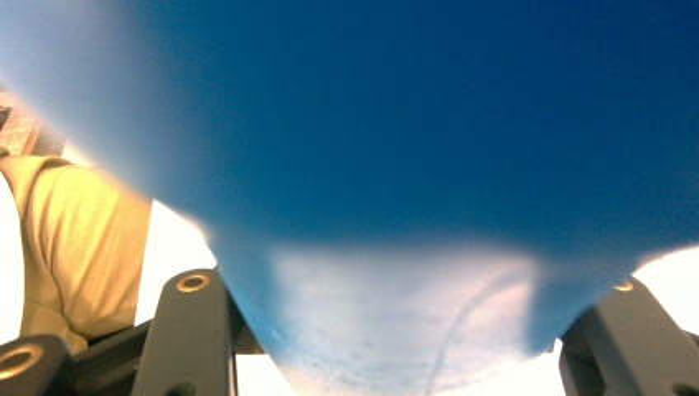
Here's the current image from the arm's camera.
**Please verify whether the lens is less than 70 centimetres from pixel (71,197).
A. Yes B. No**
A

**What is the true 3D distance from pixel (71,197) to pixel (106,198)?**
2.7 centimetres.

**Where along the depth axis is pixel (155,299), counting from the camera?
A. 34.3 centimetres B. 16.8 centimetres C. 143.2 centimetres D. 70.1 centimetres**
B

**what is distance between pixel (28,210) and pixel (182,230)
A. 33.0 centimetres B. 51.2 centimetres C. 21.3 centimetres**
C

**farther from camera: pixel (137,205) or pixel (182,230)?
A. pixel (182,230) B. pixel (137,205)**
B

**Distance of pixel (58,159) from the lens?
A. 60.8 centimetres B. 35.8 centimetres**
B

